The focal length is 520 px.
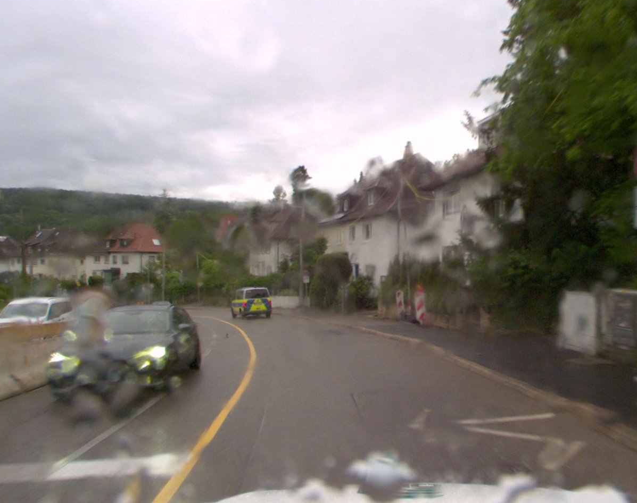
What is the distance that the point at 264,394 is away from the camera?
8931mm

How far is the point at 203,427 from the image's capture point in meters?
6.77

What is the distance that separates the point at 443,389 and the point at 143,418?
15.1ft

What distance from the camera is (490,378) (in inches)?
324

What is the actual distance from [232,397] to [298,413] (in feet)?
6.30

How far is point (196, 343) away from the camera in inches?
436

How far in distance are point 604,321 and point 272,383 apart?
645cm

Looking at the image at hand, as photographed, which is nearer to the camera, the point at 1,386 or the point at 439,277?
the point at 1,386

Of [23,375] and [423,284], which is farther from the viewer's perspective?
[423,284]

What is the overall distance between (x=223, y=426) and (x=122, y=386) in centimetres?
267

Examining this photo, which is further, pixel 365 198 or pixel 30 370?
pixel 365 198

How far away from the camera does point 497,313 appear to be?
1425 centimetres

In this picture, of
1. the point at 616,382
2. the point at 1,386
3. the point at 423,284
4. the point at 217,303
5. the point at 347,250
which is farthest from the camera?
the point at 217,303

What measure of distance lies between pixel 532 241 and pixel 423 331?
6.58 meters

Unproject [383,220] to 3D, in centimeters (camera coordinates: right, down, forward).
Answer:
(438, -192, 3282)

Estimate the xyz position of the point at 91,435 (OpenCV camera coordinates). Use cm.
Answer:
(-276, 228, 680)

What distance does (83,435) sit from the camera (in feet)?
27.3

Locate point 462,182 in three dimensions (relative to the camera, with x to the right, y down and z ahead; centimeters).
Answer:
(651, -301, 2235)

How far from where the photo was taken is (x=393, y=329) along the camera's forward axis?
20582 millimetres

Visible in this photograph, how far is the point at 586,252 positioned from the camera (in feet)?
46.3

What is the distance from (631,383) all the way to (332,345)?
380 inches

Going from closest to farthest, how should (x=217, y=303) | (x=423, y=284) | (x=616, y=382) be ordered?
(x=616, y=382)
(x=423, y=284)
(x=217, y=303)

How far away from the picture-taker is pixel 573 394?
6.55 m
